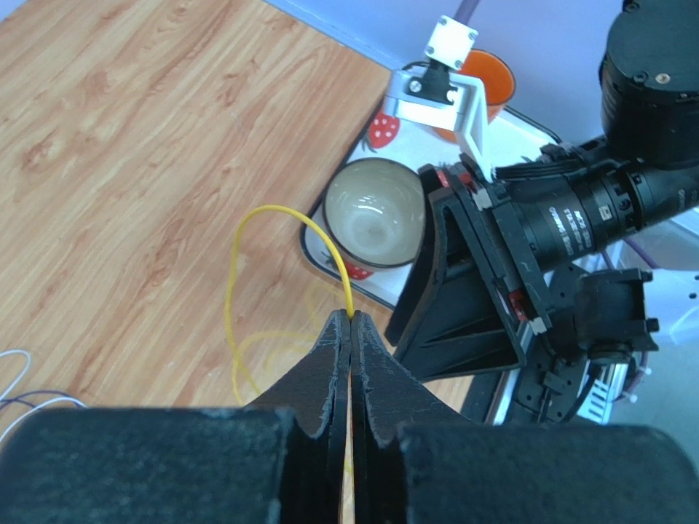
- additional distance pixel [538, 102] beyond pixel [161, 281]: 0.172m
- pixel [402, 129] camera range: 0.631m
- range to pixel [644, 137]: 0.199m
- less depth (pixel [561, 83] vs pixel [512, 247]): pixel [512, 247]
- camera-to-pixel [76, 209] distance: 0.516m
